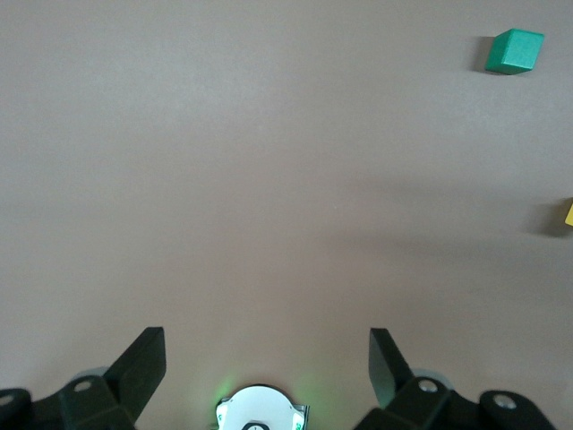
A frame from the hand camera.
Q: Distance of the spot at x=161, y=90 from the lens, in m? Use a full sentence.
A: The z-distance from the camera to the spot at x=161, y=90 is 0.596 m.
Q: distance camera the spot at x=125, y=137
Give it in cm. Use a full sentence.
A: The range from the camera to the spot at x=125, y=137 is 62.0 cm.
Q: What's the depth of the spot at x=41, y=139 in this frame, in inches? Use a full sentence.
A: The spot at x=41, y=139 lies at roughly 24.7 in from the camera.
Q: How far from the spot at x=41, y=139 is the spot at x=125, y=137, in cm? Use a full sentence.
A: The distance separating the spot at x=125, y=137 and the spot at x=41, y=139 is roughly 15.9 cm.
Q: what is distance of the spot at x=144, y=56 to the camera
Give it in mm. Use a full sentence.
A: Along the camera's viewing axis, the spot at x=144, y=56 is 584 mm out.
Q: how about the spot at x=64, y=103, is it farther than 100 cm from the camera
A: no
